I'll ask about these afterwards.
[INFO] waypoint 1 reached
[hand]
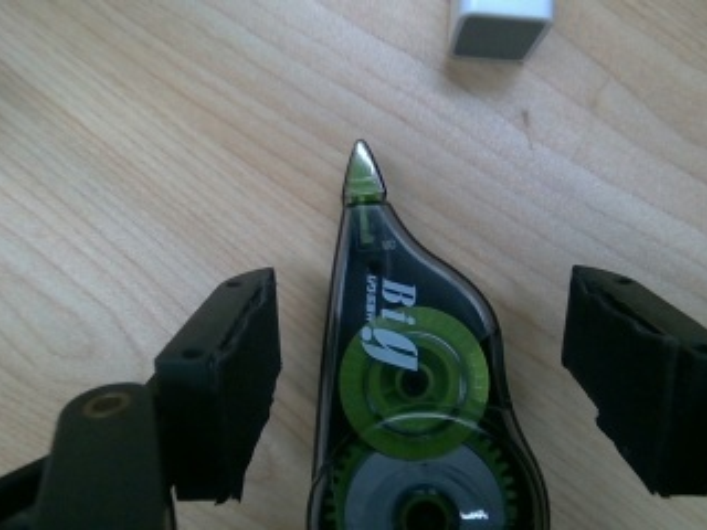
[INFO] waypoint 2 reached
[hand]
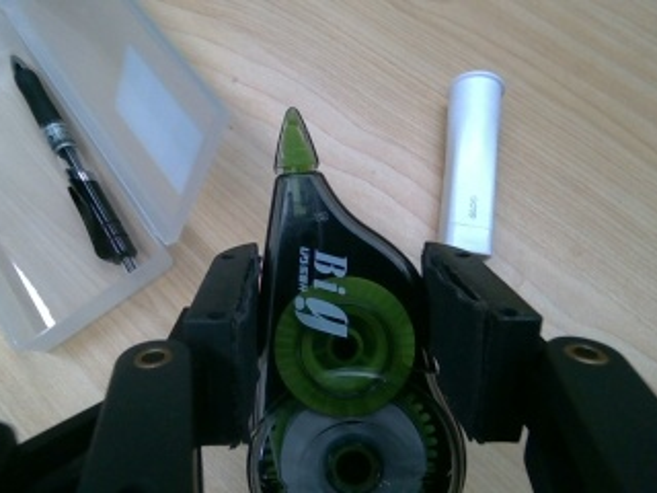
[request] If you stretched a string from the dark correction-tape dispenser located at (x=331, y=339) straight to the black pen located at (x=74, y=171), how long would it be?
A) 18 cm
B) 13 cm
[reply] A
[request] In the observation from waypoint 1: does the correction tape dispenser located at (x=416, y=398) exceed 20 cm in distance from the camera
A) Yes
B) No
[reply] B
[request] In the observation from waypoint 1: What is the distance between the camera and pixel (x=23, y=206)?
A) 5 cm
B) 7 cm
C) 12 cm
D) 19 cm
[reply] C
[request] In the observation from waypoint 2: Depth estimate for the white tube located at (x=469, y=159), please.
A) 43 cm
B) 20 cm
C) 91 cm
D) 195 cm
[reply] B
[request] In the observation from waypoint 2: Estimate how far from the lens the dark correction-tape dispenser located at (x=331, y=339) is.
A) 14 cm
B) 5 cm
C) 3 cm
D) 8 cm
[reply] D
